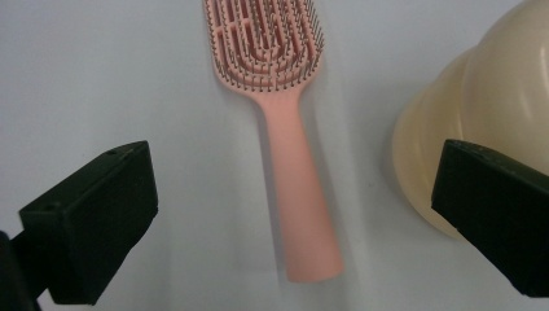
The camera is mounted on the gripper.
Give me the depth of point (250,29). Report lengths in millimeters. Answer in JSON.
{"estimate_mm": 186}
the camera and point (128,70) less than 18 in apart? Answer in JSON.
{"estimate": true}
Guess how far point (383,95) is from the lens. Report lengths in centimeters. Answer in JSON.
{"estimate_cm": 19.2}
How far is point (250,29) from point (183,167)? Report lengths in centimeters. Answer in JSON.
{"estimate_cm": 10.1}
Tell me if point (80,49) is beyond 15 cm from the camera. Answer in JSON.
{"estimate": true}
